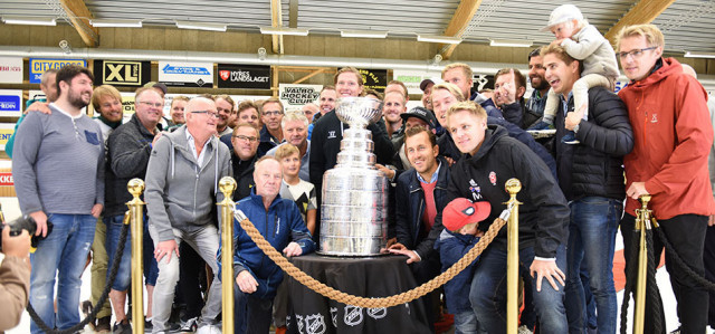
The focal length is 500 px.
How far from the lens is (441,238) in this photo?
3018mm

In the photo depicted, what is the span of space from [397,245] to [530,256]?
79 cm

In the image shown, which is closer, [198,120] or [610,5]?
[198,120]

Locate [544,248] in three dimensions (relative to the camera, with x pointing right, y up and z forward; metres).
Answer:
(0.97, -0.42, 2.56)

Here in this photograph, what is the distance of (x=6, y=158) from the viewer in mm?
13117

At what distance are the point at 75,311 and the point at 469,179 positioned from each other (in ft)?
8.76

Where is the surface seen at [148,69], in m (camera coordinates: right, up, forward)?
(-5.46, 2.53, 12.94)

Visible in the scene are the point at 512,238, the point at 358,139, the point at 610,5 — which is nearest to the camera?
the point at 512,238

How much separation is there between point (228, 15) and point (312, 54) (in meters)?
2.58

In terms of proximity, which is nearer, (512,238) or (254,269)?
(512,238)

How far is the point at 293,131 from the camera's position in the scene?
4086mm

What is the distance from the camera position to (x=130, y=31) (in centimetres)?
1350

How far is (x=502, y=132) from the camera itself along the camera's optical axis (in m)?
2.86

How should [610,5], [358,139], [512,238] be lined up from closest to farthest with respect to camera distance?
[512,238] → [358,139] → [610,5]

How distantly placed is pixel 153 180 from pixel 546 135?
8.61ft

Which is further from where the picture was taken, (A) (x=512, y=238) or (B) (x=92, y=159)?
(B) (x=92, y=159)

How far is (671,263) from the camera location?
2.90 meters

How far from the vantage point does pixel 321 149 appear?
374cm

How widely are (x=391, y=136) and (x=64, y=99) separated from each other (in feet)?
8.03

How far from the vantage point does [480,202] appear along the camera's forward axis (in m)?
2.82

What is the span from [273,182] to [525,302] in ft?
6.20

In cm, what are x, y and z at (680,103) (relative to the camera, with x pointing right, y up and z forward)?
(175, 34, 269)

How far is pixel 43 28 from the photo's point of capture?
43.4ft
